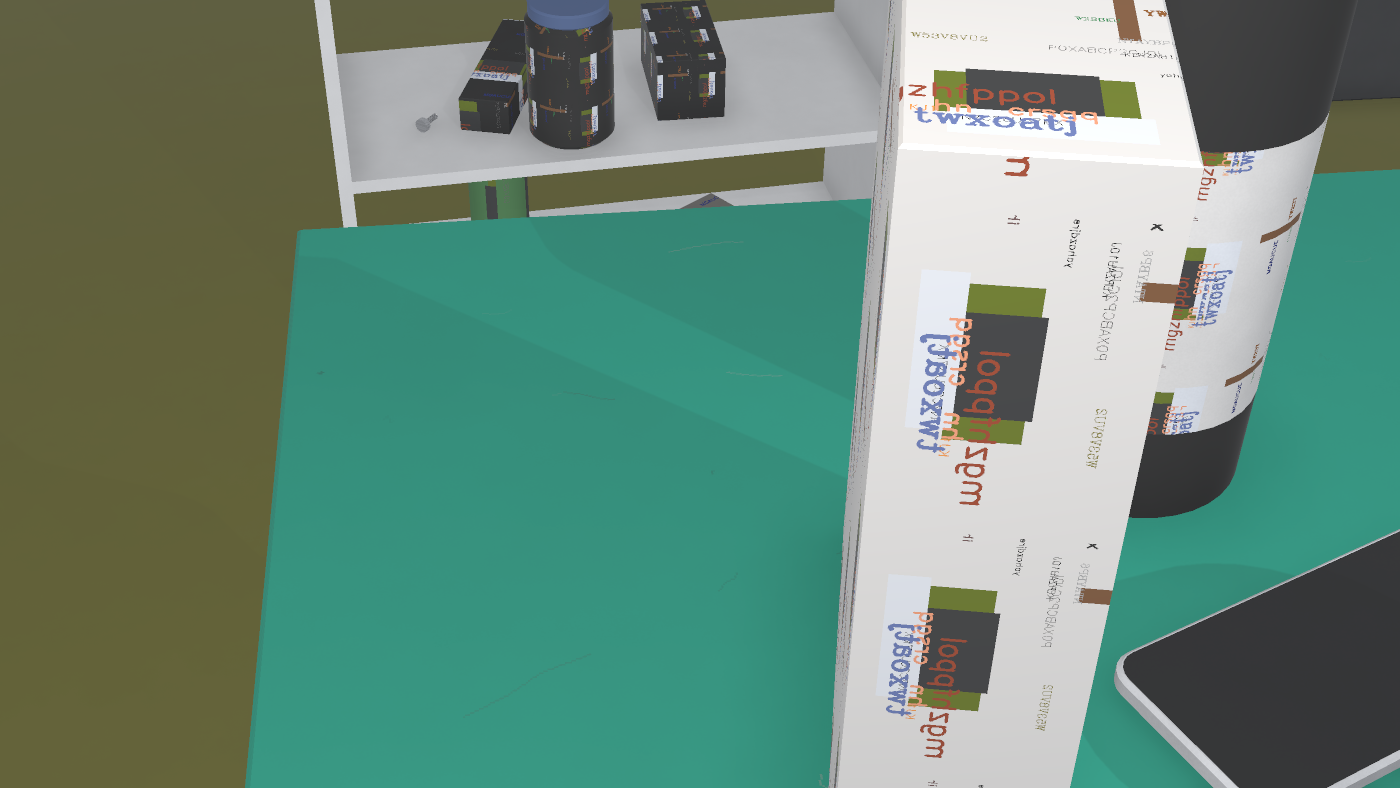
Q: checking depth order, the spot at pixel <1090, 447> or the spot at pixel <1190, 669> nearer the camera? Use a full sentence.
A: Measured from the camera, the closer of the spot at pixel <1090, 447> and the spot at pixel <1190, 669> is the spot at pixel <1090, 447>.
Q: Do you think the spot at pixel <1366, 697> or the spot at pixel <1343, 80> is closer to the camera? Use a full sentence.
A: In this photo, of the spot at pixel <1366, 697> and the spot at pixel <1343, 80>, the one closer to the camera is the spot at pixel <1366, 697>.
Q: Which has the lower depth value, the spot at pixel <1342, 771> or the spot at pixel <932, 301>? Use a full sentence.
A: Comparing the spot at pixel <1342, 771> and the spot at pixel <932, 301>, the smaller distance from the camera belongs to the spot at pixel <932, 301>.
Q: What's the camera depth reading for the spot at pixel <438, 694> in metres? Use a full sentence.
A: The estimated depth of the spot at pixel <438, 694> from the camera is 0.587 meters.
Q: How far apart are the spot at pixel <1342, 771> and the spot at pixel <1343, 80> in real space, point to point in metres? Use a full sentence.
A: A string stretched from the spot at pixel <1342, 771> to the spot at pixel <1343, 80> would measure 1.988 meters.
